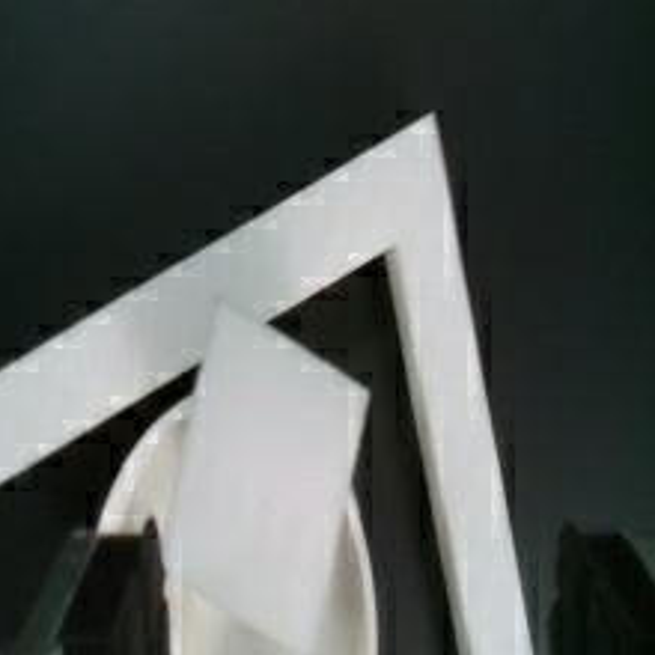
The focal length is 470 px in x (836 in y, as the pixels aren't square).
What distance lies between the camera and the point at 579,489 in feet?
0.638

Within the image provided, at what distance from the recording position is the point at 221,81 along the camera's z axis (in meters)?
0.189

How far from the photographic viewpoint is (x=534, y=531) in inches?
7.65

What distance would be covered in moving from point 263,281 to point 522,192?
10.8 centimetres

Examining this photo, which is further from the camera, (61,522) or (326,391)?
(61,522)

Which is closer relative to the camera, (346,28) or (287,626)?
(287,626)

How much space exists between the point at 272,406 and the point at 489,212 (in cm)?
12.4

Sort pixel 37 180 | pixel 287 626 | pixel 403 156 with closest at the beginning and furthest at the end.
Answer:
pixel 287 626
pixel 403 156
pixel 37 180

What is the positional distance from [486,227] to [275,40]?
0.314 ft

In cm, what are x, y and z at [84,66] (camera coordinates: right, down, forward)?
(-9.7, -5.8, 18.8)

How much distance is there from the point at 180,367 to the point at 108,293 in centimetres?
4.7

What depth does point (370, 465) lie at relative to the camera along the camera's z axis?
0.193 meters

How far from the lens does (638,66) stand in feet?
0.627

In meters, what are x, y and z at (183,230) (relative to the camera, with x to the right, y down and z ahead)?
(-0.058, -0.022, 0.189)

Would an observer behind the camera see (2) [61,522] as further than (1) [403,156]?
Yes

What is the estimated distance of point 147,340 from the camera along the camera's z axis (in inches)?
6.40

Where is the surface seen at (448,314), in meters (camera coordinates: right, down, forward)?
(0.042, -0.003, 0.163)

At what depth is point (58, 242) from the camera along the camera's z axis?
0.620ft

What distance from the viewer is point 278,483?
0.102 metres

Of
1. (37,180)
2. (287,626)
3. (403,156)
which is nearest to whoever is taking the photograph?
(287,626)

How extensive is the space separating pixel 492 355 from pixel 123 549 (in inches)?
6.09

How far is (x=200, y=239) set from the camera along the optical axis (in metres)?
0.189

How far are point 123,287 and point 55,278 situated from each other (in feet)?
0.089
